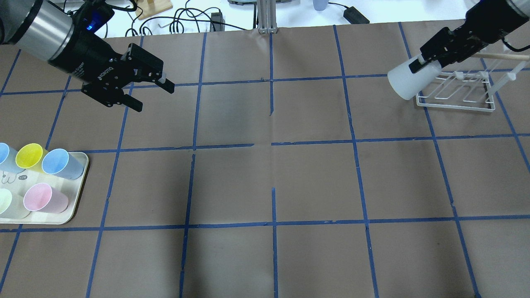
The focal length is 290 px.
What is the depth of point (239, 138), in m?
0.899
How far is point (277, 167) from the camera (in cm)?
85.2
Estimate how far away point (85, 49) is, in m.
0.420
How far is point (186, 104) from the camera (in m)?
0.957
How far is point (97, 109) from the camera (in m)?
0.977
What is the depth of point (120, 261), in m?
0.768
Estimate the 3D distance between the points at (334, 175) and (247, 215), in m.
0.273
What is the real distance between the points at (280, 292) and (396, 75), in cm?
57.4
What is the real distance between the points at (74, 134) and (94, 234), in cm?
34.5
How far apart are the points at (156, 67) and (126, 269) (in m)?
0.562
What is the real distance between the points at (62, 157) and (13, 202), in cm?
16.2
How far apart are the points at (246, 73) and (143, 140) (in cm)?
40.3
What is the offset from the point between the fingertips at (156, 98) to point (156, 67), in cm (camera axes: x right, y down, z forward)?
3.1, -3.6, -8.1
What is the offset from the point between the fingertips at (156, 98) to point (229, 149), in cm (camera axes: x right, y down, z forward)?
9.6, 9.8, 33.0
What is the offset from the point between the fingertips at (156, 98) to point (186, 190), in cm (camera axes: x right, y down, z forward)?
-2.1, 21.7, 28.3
